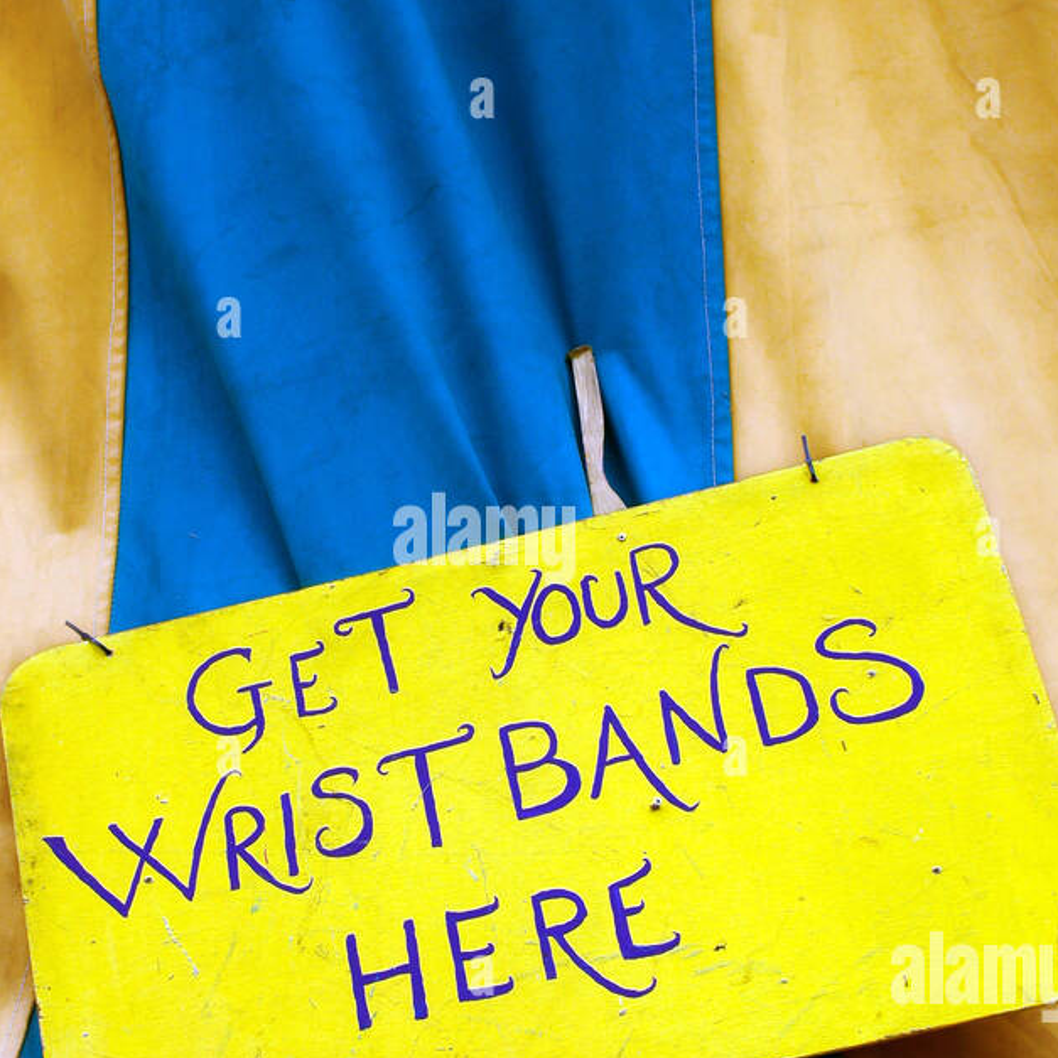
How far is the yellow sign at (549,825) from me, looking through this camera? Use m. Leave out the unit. 1.238
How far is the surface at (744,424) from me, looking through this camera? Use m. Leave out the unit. 1.314
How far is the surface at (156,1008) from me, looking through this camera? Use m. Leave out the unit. 1.227
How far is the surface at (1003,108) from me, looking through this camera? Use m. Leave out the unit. 1.314
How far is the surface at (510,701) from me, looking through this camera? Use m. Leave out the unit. 1.261
